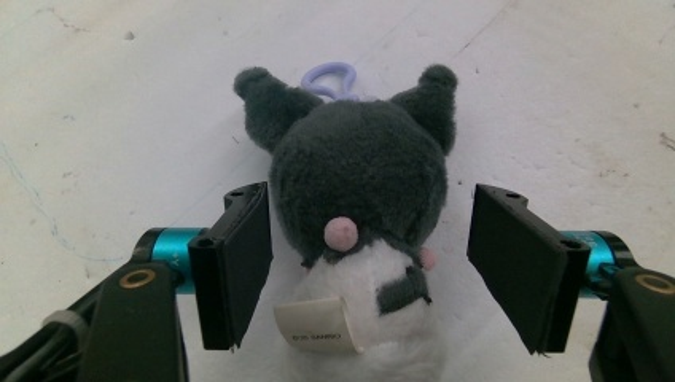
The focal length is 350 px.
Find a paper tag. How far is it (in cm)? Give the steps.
Position in the image: (312, 325)
Edges: (277, 325), (347, 325)
Span in the image = 347 - 277 = 70 px
True span: about 1.7 cm
Distance from the camera = focal length * true span / span in the image = 350 * 1.7 / 70 = 8.5 cm
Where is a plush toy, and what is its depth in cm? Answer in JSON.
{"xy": [358, 152], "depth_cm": 10.7}
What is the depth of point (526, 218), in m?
0.08
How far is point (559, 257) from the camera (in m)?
0.07
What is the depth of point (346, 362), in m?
0.09
